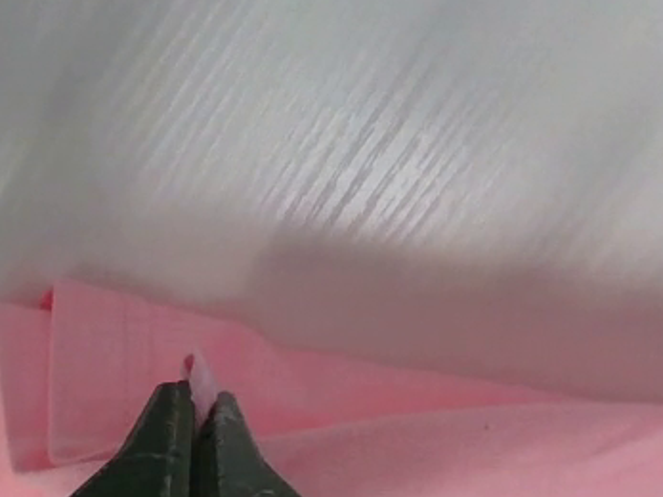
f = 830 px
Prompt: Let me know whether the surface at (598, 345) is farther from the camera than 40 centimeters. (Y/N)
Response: N

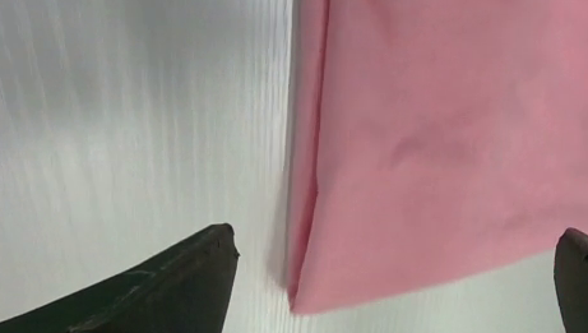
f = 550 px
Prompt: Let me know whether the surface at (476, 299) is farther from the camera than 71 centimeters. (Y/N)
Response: N

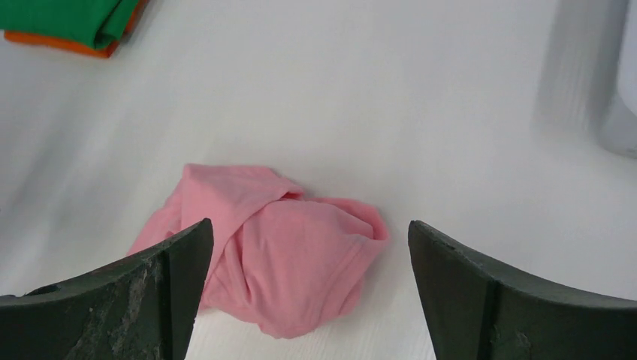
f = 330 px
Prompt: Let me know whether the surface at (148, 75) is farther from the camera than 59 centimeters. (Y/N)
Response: N

